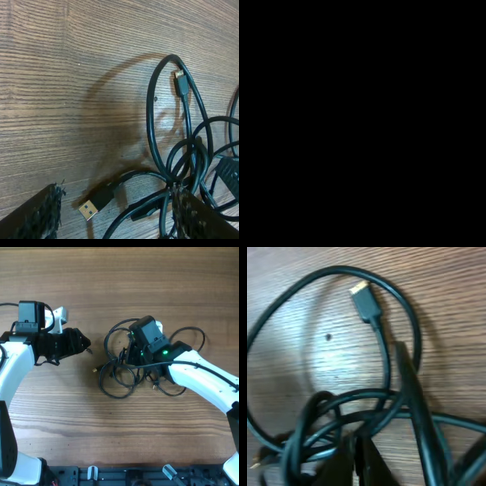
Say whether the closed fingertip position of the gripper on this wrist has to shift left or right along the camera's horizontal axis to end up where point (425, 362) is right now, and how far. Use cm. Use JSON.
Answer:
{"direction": "right", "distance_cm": 4.1}

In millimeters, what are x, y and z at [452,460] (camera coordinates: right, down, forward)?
(52, 57, 133)

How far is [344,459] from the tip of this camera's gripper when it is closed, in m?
0.026

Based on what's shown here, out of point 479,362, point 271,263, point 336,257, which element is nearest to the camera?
point 479,362

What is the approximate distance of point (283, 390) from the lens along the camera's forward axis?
0.175 meters

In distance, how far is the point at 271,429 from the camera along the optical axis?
0.597 feet

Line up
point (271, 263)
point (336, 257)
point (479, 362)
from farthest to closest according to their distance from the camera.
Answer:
point (271, 263) > point (336, 257) > point (479, 362)

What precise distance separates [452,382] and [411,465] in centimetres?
6.1

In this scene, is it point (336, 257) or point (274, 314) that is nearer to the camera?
point (336, 257)

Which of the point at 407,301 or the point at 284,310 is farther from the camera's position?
the point at 284,310

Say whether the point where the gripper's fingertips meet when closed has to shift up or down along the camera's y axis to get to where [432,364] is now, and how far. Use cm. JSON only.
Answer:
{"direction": "up", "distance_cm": 3.6}

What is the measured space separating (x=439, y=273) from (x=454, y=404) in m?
0.079

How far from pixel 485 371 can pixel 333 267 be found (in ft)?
0.392

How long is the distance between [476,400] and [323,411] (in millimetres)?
90

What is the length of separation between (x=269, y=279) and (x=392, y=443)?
161mm

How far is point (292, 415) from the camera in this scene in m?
0.174

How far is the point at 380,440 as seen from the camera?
0.149 metres

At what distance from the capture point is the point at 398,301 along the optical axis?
5.48 inches

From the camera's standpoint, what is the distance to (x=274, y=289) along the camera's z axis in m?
0.173

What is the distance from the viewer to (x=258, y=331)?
0.582 ft

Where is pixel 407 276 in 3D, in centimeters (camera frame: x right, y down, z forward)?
(2.6, -5.7, 13.7)

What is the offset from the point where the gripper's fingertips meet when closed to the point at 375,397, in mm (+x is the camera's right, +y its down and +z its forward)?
(11, -15, 45)

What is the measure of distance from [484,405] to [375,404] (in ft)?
0.208

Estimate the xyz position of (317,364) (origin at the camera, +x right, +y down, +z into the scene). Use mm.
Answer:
(-38, -1, 163)

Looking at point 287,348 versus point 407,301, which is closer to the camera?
point 407,301

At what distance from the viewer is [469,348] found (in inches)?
5.01

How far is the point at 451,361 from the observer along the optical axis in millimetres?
131
